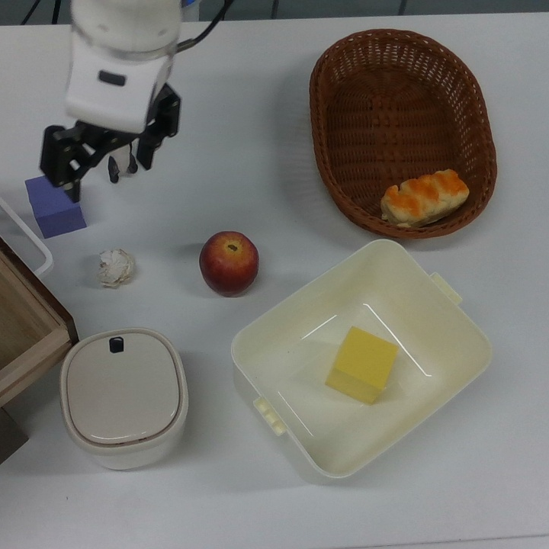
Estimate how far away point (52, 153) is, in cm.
63.1
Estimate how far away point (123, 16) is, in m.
0.497
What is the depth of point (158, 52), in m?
0.535
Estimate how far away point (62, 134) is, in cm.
61.8
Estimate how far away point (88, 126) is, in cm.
61.8
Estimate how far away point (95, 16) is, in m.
0.506
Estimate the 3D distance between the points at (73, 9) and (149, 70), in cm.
7.6
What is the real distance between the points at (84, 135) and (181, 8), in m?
0.153
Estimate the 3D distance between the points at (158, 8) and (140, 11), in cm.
1.4
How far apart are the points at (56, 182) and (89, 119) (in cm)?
13.8
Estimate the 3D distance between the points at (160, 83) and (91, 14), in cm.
7.9
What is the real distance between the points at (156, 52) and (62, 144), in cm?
13.2
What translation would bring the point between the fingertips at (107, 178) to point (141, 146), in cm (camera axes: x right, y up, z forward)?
3.6, 3.4, -0.3
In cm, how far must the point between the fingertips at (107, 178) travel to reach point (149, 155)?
5.0
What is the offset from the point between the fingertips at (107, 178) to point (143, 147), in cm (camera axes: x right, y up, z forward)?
3.9, 3.2, -0.5
